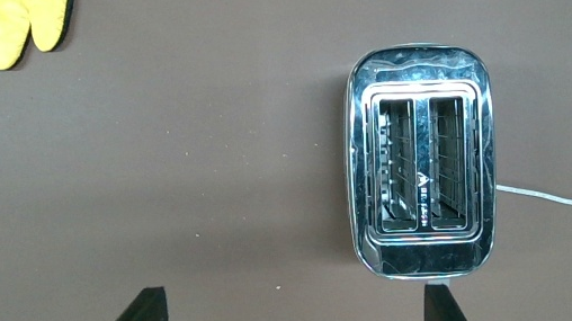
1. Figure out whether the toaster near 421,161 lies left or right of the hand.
right
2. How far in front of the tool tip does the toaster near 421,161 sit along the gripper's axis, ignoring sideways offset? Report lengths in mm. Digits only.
291
